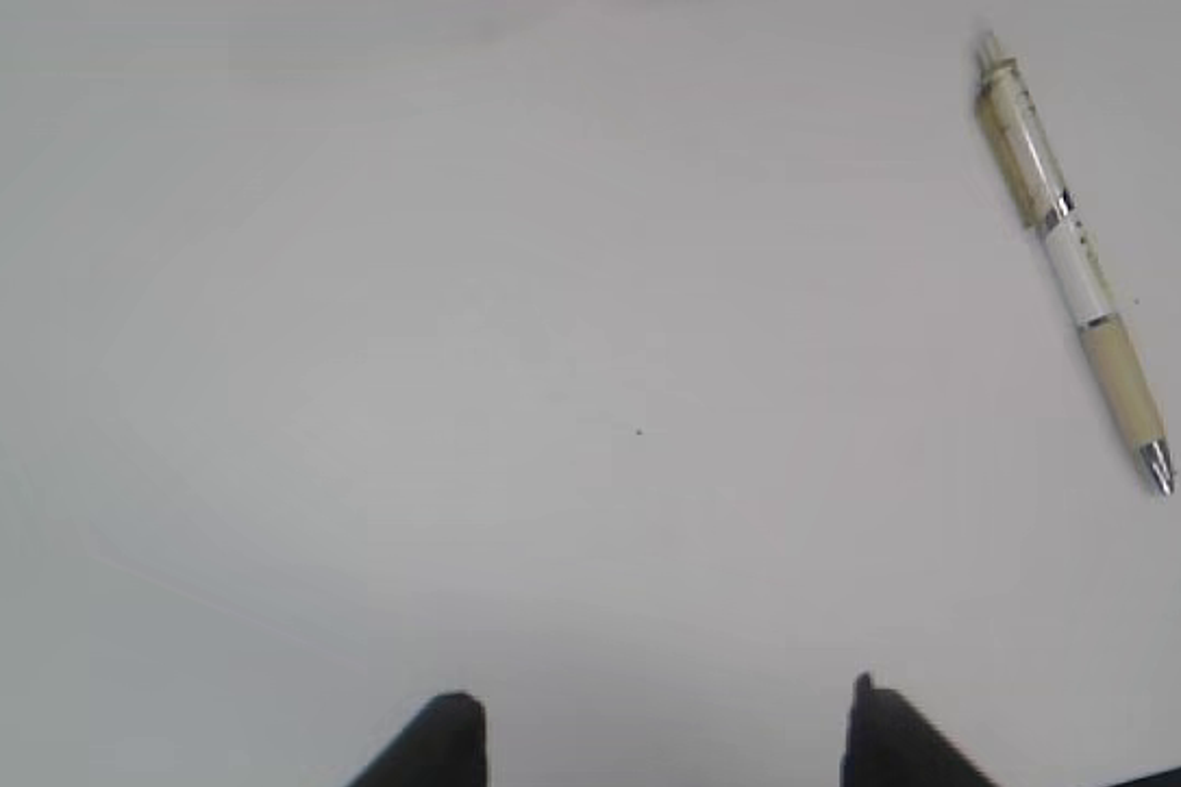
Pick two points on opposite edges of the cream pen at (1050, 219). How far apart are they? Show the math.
Actual span ≈ 14.7 cm
Edges: (979, 47), (1165, 495)
Span in pixels = √((1165 - 979)² + (495 - 47)²) = 485 px
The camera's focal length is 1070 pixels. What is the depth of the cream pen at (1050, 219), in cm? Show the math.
Depth = focal length · actual span / span in pixels = 1070 · 14.7 / 485 = 32.4 cm
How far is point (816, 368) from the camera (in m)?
0.319
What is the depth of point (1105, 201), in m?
0.331
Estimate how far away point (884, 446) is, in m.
0.318
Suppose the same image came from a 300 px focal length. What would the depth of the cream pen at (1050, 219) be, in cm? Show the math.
Depth = focal length · actual span / span in pixels = 300 · 14.7 / 485 = 9.1 cm
